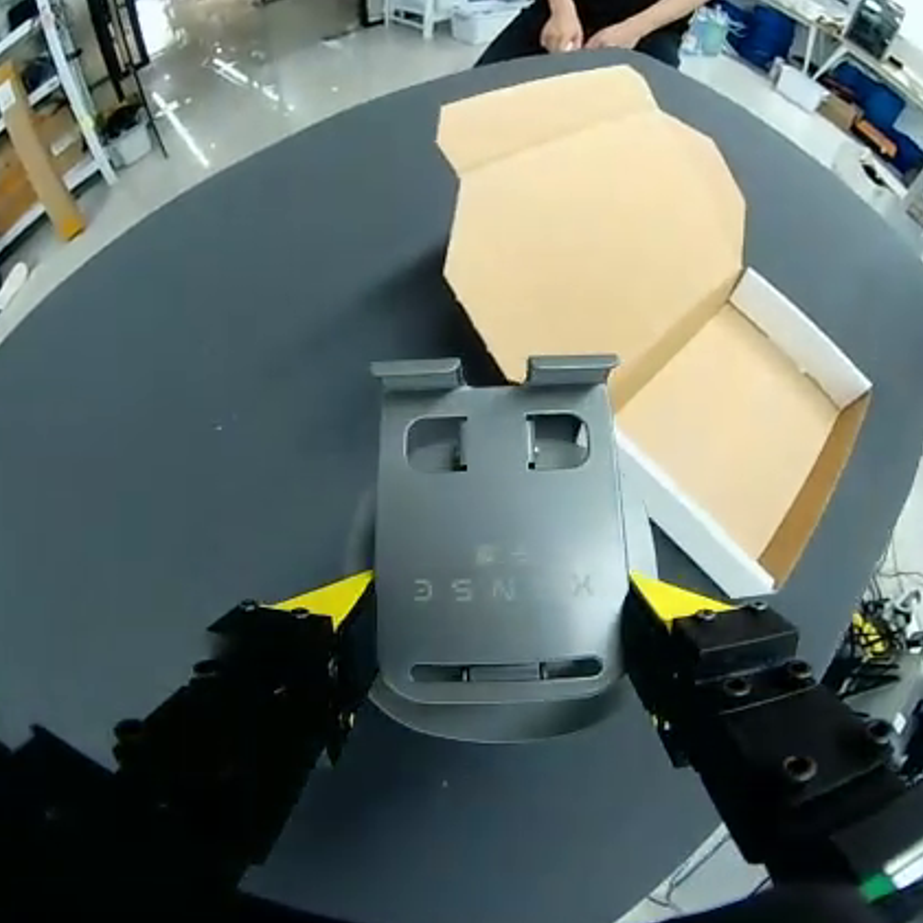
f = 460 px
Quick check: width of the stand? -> Around 5.6 cm, I'd say.
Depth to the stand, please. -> It's about 9.4 cm away.
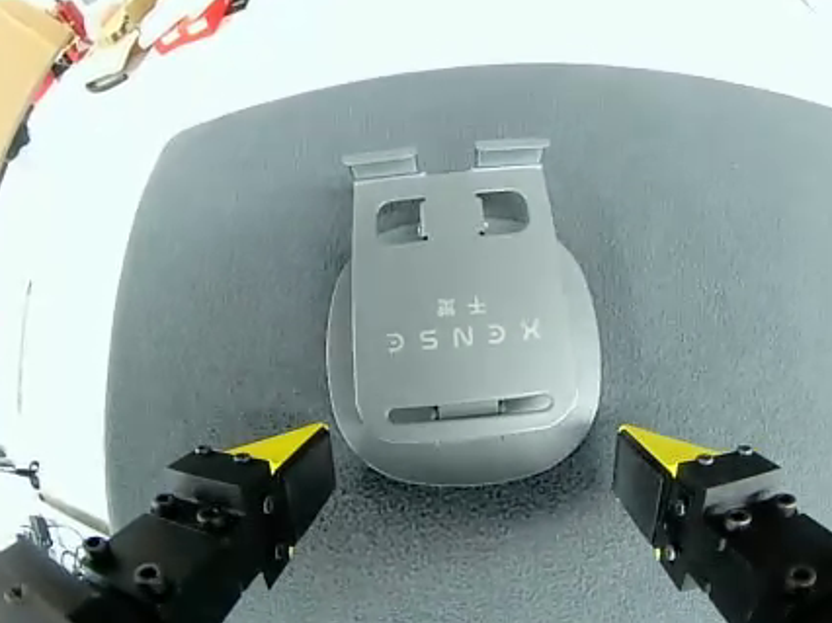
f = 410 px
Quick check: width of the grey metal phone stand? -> Around 8.3 cm, I'd say.
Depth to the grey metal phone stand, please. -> It's about 10.4 cm away.
